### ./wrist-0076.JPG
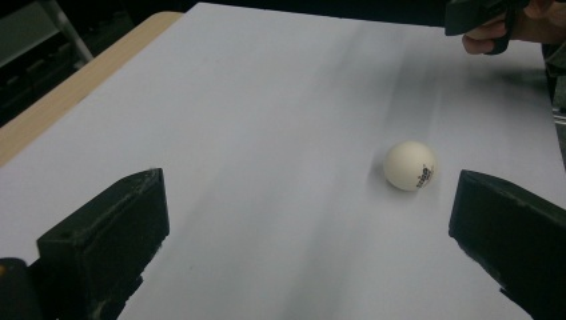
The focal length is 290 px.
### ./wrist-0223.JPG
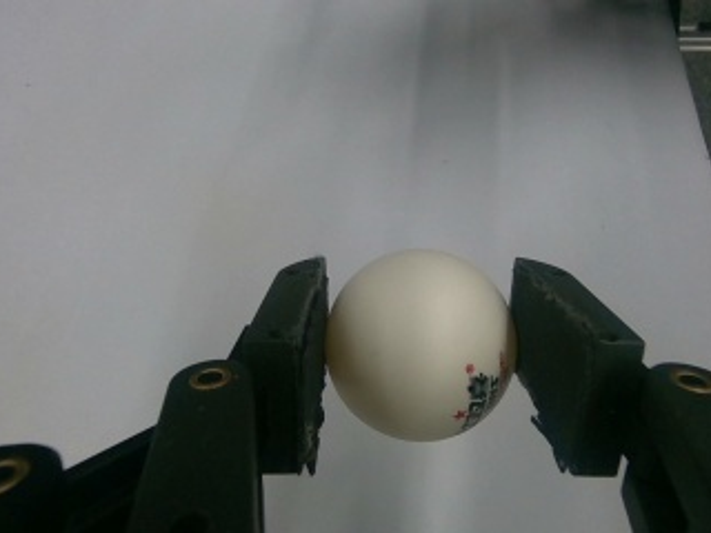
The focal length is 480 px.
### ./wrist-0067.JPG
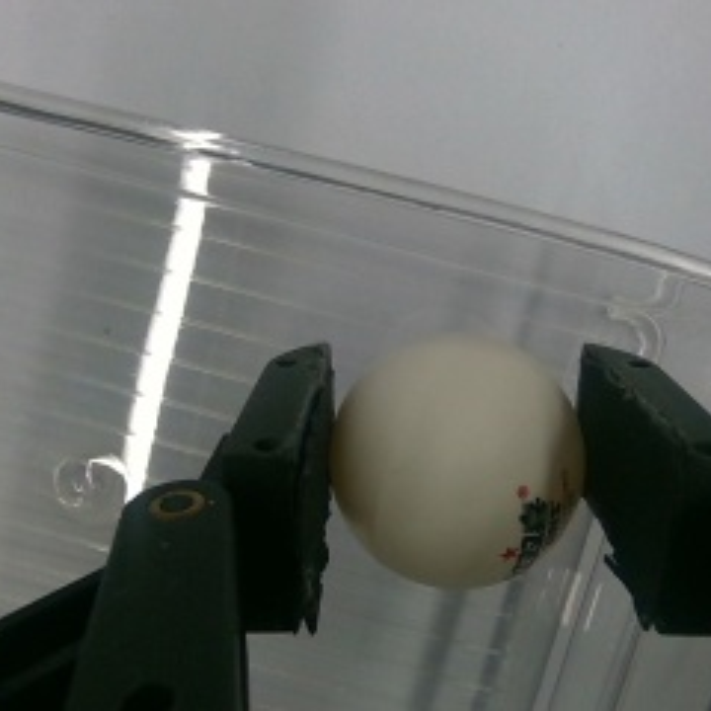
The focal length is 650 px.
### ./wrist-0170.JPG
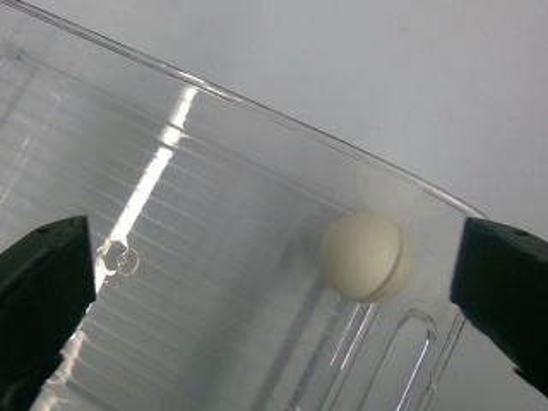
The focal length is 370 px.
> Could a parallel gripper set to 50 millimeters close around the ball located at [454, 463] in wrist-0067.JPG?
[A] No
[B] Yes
[B] Yes
